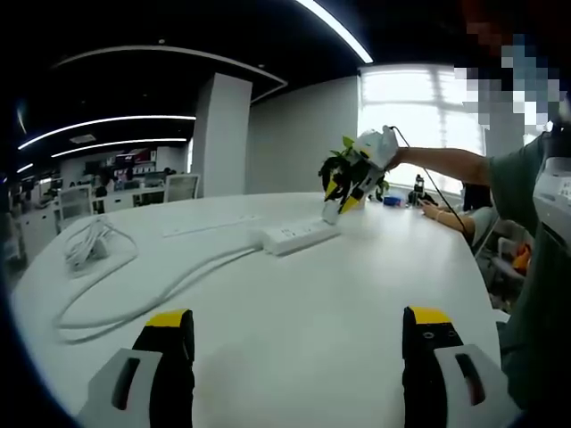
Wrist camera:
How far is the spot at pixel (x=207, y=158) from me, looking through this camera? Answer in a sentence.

That's 2.597 metres.

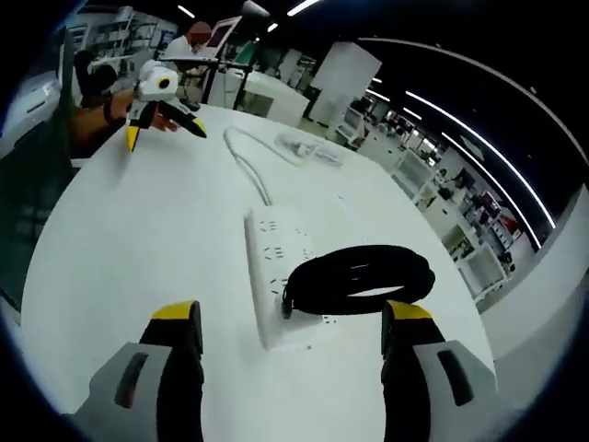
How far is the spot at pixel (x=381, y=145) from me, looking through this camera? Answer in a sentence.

That's 2.465 metres.

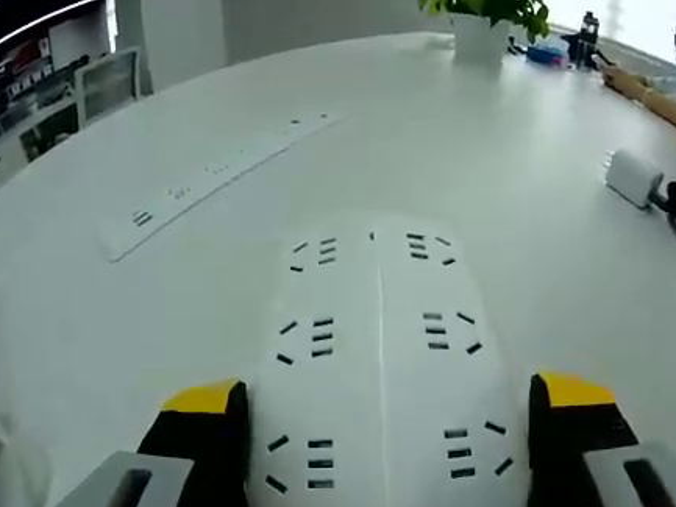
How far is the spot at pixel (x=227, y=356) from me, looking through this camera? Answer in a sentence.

That's 0.142 metres.

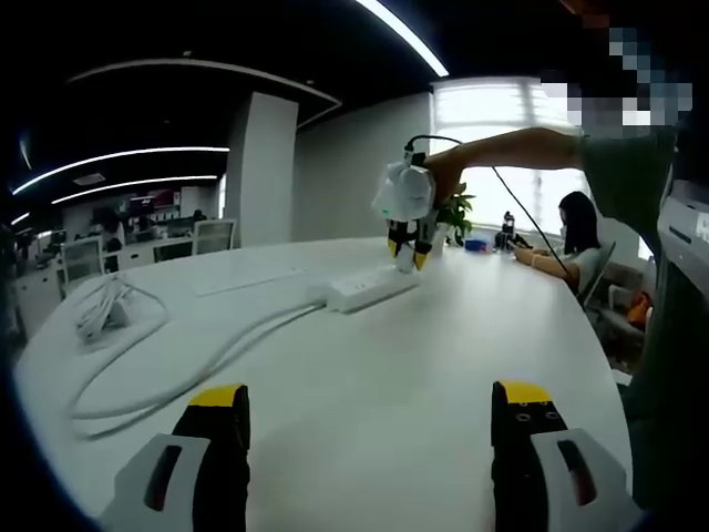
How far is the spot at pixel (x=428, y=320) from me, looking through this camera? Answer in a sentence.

That's 0.286 metres.

